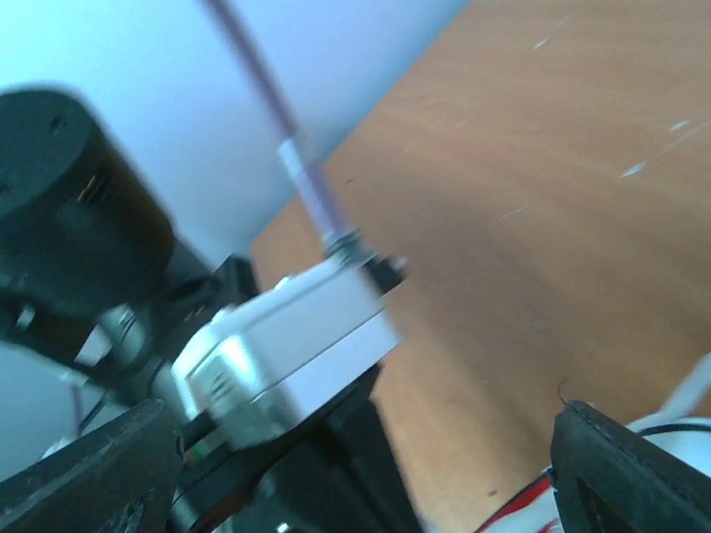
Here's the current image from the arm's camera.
Query: Figure out whether the surface at (358, 327) or the surface at (361, 127) is nearer the camera. Answer in a sentence.
Result: Of the two, the surface at (361, 127) and the surface at (358, 327), the one nearest the camera is the surface at (358, 327).
Query: What's the z-distance of the surface at (287, 38) from the camera in centimeters? Answer in a sentence.
Result: Along the camera's viewing axis, the surface at (287, 38) is 62.8 centimetres out.
Query: Give the depth of the surface at (365, 37) relative to the camera. I need it in centimeters. Answer in a sentence.
Result: The distance between the lens and the surface at (365, 37) is 65.8 centimetres.
Query: Quick one: the surface at (71, 332) or the surface at (168, 458), which is farther out from the camera? Answer in a sentence.
Result: Of the surface at (168, 458) and the surface at (71, 332), the more remote from the camera is the surface at (71, 332).
Query: Estimate the camera's range to the surface at (307, 177). I need it in centimeters. Answer in a sentence.
Result: The distance between the camera and the surface at (307, 177) comes out to 13.2 centimetres.
Query: Next, the distance between the surface at (307, 177) and the surface at (168, 458). I need it in centimeters. Answer in a sentence.
Result: The surface at (307, 177) and the surface at (168, 458) are 8.1 centimetres apart.
Query: The surface at (71, 332) from the surface at (358, 327), distance in centimeters? Answer in a sentence.
Result: In the real scene, the surface at (71, 332) and the surface at (358, 327) are separated by 16.1 centimetres, point to point.
